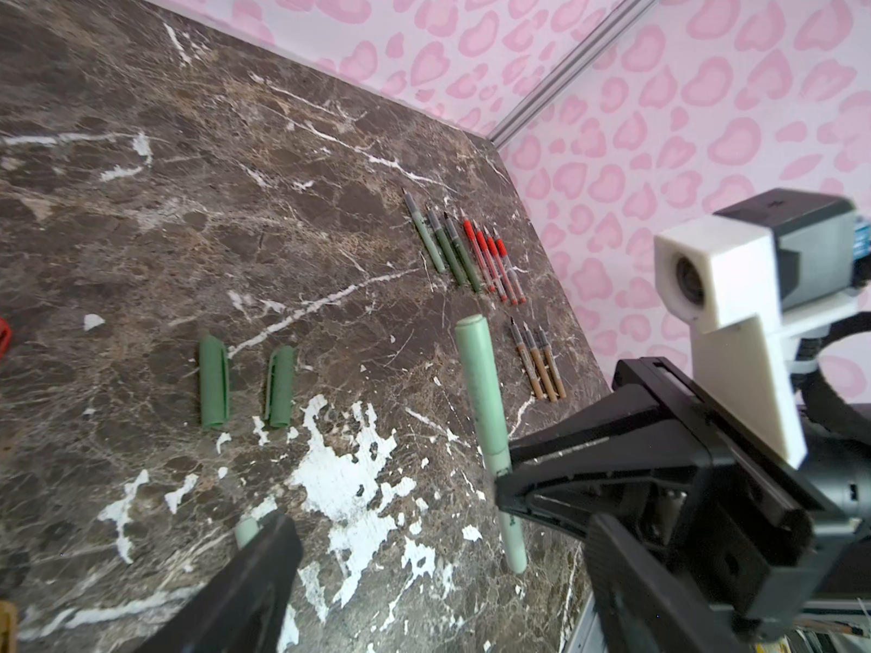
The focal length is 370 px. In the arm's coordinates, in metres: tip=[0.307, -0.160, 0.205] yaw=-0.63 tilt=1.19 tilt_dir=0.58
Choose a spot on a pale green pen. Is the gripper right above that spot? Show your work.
Pale green pen: pixel (481, 396)
Going straight down, the gripper lands at: (208, 567)
Error right in the picture ≈ 0.039 m
Error up in the picture ≈ 0.052 m
Picture right, in the arm's axes = (cos(yaw), sin(yaw)) = (cos(-0.63), sin(-0.63)) = (0.808, -0.589)
Picture up, in the arm's axes = (-sin(yaw), cos(yaw)) = (0.589, 0.808)
Move = error right × picture right + error up × picture up = 0.039 × (0.808, -0.589) + 0.052 × (0.589, 0.808) = (0.062, 0.019) m
Goal = tip + move = (0.307, -0.160) + (0.062, 0.019) = (0.369, -0.141) m
Length of the move = √(0.062² + 0.019²) = 0.065 m
Lined up (within 0.02 m)? 0.065 ≥ 0.02, so no
